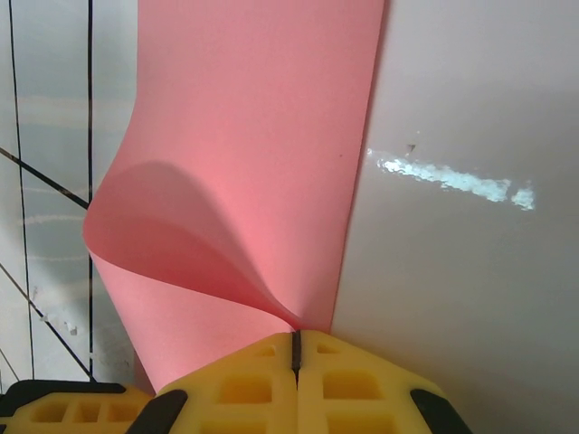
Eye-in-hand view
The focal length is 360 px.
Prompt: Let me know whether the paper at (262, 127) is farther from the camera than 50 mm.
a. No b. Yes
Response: b

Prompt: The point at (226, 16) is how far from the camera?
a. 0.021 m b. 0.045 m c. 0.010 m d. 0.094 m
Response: d

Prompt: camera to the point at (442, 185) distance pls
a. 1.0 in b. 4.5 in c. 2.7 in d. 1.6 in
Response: c

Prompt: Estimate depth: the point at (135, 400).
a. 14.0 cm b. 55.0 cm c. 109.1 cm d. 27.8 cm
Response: a

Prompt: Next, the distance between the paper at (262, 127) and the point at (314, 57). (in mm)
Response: 22 mm

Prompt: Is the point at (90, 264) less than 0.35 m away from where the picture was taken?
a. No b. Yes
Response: b

